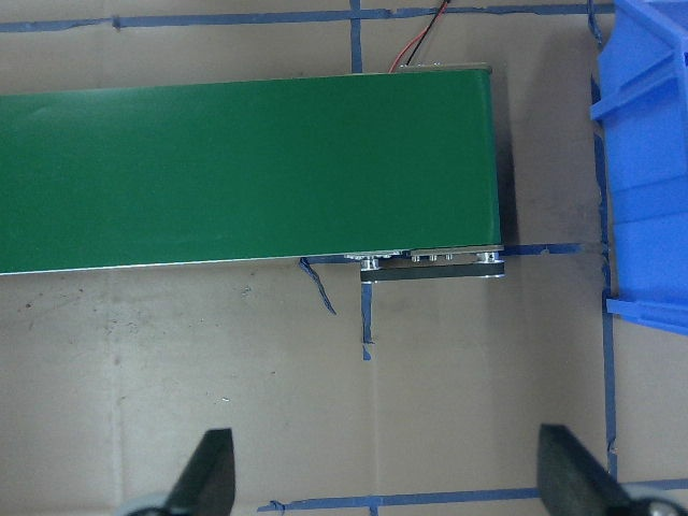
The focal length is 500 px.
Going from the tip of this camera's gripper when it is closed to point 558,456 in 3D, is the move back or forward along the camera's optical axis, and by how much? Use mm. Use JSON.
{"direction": "back", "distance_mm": 29}

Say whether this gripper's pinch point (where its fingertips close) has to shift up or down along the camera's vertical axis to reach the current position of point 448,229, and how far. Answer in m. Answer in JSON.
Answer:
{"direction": "up", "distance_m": 0.082}

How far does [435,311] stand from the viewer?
491 mm

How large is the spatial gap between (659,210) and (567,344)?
154mm

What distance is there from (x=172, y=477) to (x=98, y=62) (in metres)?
0.412

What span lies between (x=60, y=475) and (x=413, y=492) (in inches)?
13.52

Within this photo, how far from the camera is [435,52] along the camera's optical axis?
493mm

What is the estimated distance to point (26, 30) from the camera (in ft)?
1.600

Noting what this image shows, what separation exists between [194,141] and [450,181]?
21.8cm

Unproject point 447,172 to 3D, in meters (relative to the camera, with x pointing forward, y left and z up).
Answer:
(0.422, -0.086, 0.072)

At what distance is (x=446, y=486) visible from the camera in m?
0.489

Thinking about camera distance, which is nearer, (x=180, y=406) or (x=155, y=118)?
(x=155, y=118)

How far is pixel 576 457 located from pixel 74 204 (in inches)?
16.42

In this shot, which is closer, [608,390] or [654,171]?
[654,171]

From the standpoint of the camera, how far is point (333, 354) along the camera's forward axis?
48.9 centimetres

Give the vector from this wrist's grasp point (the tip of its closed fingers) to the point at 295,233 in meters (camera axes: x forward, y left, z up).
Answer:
(0.257, 0.054, 0.078)

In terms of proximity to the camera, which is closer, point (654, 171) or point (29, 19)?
point (654, 171)

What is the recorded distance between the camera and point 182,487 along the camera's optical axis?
0.369 feet

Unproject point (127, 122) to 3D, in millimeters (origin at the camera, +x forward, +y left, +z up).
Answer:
(417, 183, 114)

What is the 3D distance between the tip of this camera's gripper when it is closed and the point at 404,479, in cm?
36.8

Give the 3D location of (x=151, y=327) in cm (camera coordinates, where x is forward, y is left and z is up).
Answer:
(48.6, 19.0, -6.7)

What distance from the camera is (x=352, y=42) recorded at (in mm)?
493

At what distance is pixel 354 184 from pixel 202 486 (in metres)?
0.328

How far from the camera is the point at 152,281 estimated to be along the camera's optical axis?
487 millimetres

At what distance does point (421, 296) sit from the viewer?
0.491 meters
